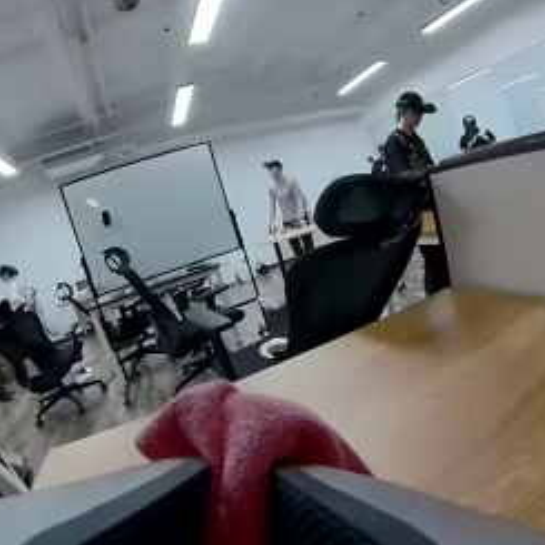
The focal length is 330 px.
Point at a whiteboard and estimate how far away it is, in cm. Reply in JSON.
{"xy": [165, 205], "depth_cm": 252.4}
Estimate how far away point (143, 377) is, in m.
3.012
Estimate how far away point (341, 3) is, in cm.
363.6
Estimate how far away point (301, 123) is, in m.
5.601
